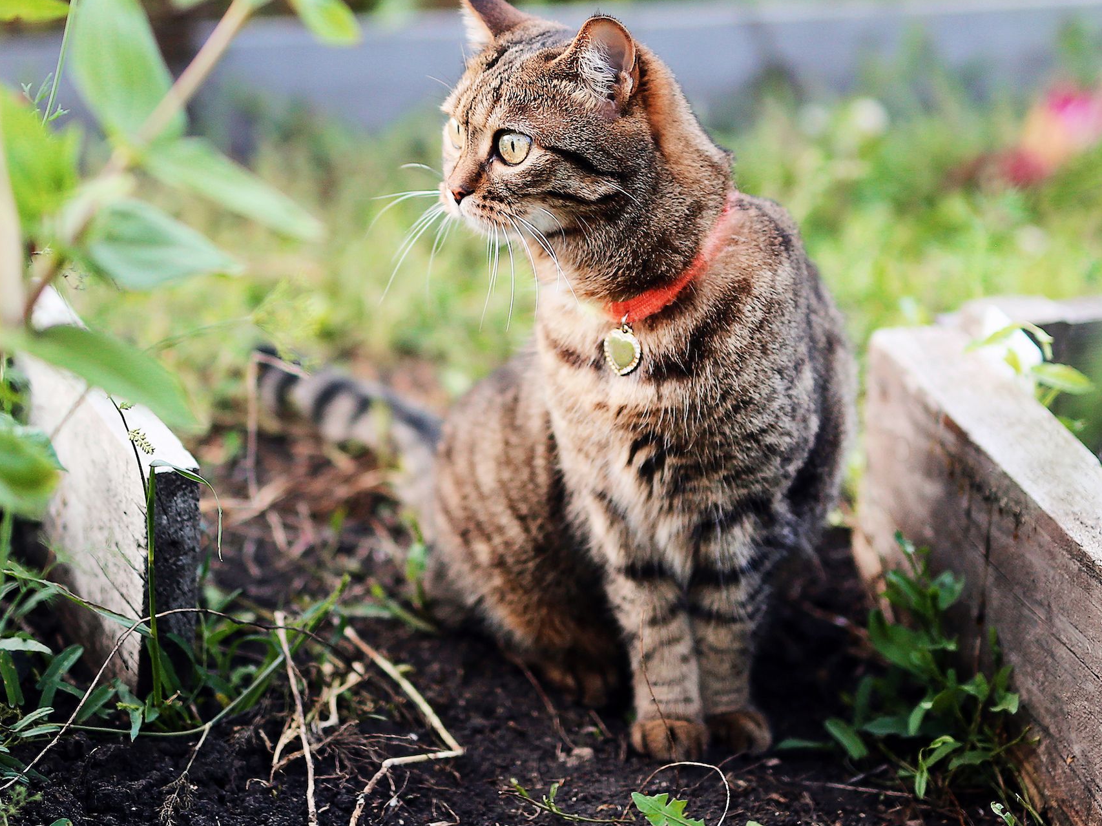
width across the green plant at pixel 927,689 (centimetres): 10
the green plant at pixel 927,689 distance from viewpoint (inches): 35
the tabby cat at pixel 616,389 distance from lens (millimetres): 884
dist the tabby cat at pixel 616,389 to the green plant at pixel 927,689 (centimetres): 23
